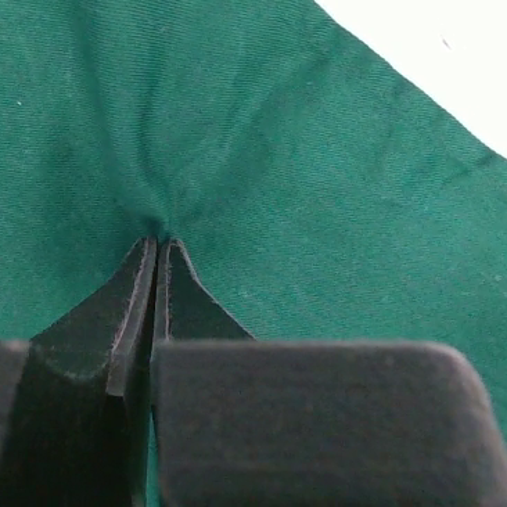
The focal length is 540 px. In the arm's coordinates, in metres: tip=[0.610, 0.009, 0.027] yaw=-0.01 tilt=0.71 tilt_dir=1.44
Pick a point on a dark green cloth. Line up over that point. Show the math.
Dark green cloth: at (18, 63)
Going straight down, the gripper lands at: (160, 250)
Gap right in the image ≈ -0.036 m
Gap up in the image ≈ 0.051 m
Image right, in the arm's axes = (cos(yaw), sin(yaw)) = (cos(-0.01), sin(-0.01)) = (1.000, -0.010)
Image up, in the arm's axes = (-sin(yaw), cos(yaw)) = (0.010, 1.000)
Move = gap right × image right + gap up × image up = -0.036 × (1.000, -0.010) + 0.051 × (0.010, 1.000) = (-0.035, 0.051) m
New position = tip + move = (0.610, 0.009) + (-0.035, 0.051) = (0.575, 0.060) m
Distance to move = √((-0.035)² + 0.051²) = 0.062 m
Lined up before the move (within 0.02 m)? 0.062 ≥ 0.02, so no
